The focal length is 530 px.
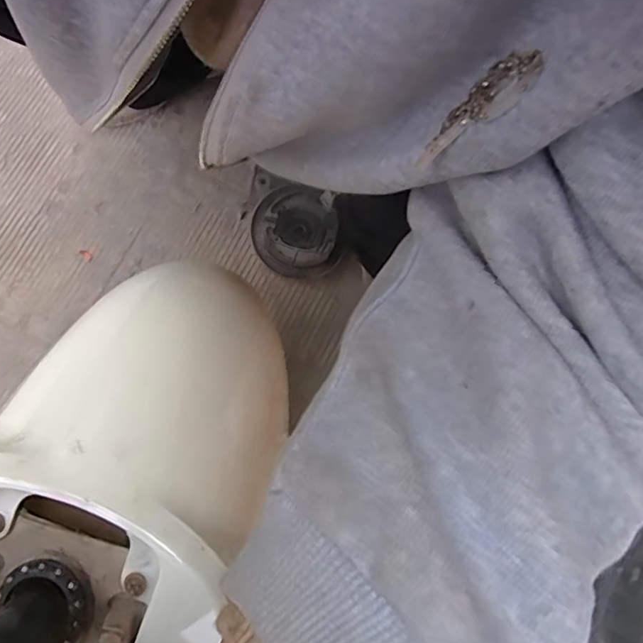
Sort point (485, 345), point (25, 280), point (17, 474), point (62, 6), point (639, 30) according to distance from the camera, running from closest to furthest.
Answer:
point (639, 30) → point (485, 345) → point (62, 6) → point (17, 474) → point (25, 280)

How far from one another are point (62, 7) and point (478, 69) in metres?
0.18

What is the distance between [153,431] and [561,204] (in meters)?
0.24

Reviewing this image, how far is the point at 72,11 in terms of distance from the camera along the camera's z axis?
209 mm

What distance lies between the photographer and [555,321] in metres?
0.18

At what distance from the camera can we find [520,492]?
16.4 cm

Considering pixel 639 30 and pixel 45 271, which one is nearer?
pixel 639 30

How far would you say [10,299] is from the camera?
605mm

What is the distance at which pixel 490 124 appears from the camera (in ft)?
0.55

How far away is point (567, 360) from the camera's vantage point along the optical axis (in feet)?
0.59

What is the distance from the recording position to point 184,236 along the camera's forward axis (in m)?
0.64

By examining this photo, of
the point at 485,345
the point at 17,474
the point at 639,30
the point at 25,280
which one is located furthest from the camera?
the point at 25,280

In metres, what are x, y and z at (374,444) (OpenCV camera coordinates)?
(0.015, 0.038, 0.177)

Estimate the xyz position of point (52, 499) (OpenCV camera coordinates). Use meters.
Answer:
(-0.138, 0.090, 0.262)

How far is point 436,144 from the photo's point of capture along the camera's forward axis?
18.2cm

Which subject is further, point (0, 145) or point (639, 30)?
point (0, 145)

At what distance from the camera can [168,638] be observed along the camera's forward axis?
259 mm

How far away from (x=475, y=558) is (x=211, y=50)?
0.779ft

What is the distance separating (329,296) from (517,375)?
0.49 metres

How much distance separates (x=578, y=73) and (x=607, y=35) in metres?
0.01

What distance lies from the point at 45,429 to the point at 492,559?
9.13 inches

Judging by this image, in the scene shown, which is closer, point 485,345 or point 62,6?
point 485,345

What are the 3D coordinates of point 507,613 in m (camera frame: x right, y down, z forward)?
(0.048, 0.079, 0.167)
